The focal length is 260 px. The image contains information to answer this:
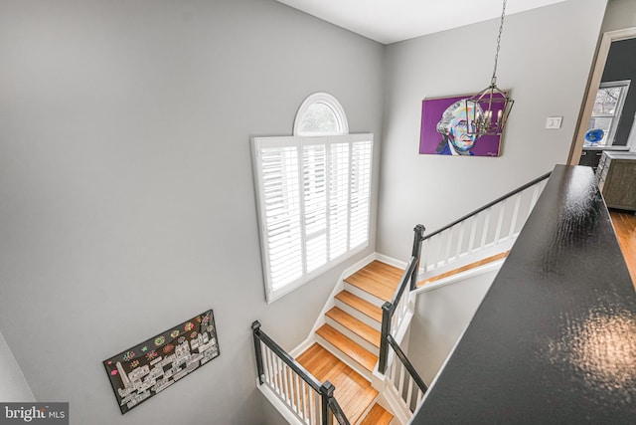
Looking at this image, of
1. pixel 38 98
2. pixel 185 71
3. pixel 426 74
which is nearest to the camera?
pixel 38 98

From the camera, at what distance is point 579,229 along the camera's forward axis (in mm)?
585

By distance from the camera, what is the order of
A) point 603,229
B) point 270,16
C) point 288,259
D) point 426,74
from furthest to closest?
point 426,74, point 288,259, point 270,16, point 603,229

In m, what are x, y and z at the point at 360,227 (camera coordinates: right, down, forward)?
(0.60, 0.21, 3.66)

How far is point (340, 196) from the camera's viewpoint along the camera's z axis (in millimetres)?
3184

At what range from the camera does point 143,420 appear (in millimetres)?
1901

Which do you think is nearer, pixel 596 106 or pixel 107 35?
pixel 107 35

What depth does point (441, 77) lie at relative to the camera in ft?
10.2

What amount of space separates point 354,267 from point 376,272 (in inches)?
14.3

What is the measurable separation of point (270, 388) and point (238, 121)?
2572mm

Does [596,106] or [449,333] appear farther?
[596,106]

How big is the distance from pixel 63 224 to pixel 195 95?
1109mm

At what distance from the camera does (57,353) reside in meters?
1.50

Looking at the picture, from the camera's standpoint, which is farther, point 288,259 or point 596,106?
point 596,106

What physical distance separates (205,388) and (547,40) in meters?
4.44

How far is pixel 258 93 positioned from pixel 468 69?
2.38 meters

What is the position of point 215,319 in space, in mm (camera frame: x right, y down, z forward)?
(-881, 920, 2221)

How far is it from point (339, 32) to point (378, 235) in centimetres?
278

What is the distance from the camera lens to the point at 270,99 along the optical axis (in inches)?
89.3

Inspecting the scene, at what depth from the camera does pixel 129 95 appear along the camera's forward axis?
1.54 metres

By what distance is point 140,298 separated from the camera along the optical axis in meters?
1.78

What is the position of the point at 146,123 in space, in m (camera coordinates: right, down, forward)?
(-1.08, -0.56, 1.63)

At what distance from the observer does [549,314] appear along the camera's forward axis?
33 centimetres
